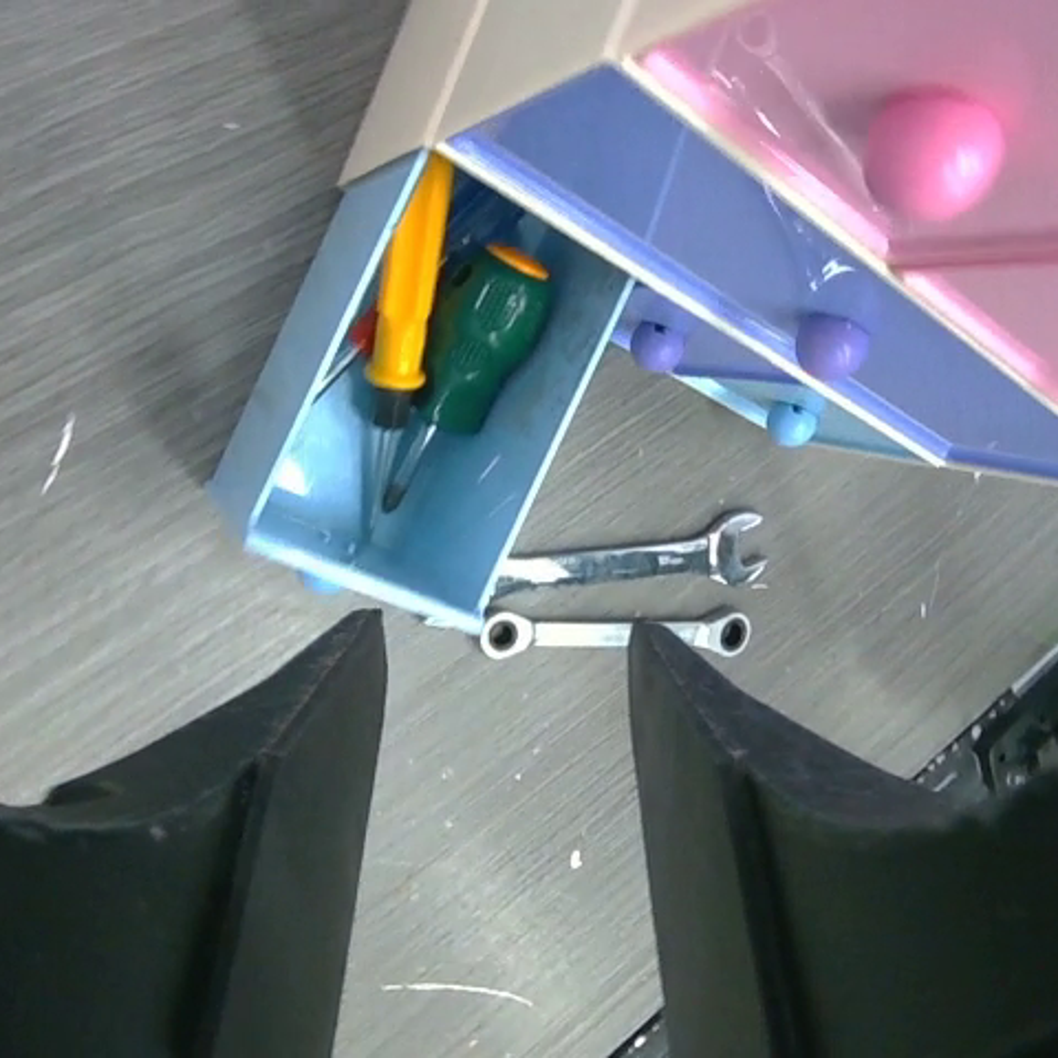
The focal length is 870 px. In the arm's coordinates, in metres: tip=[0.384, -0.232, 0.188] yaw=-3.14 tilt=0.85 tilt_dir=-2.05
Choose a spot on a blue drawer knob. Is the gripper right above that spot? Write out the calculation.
Blue drawer knob: at (832, 342)
Where the gripper would land: (309, 527)
Error right in the picture ~ 0.116 m
Error up in the picture ~ 0.056 m
Picture right, in the arm's axes = (cos(yaw), sin(yaw)) = (cos(-3.14), sin(-3.14)) = (-1.000, -0.002)
Picture up, in the arm's axes = (-sin(yaw), cos(yaw)) = (0.002, -1.000)
Move = error right * picture right + error up * picture up = 0.116 * (-1.000, -0.002) + 0.056 * (0.002, -1.000) = (-0.116, -0.056) m
Goal = tip + move = (0.384, -0.232) + (-0.116, -0.056) = (0.268, -0.288) m
Length of the move = sqrt((-0.116)**2 + (-0.056)**2) = 0.129 m
Lined up (within 0.02 m)? 0.129 >= 0.02, so no
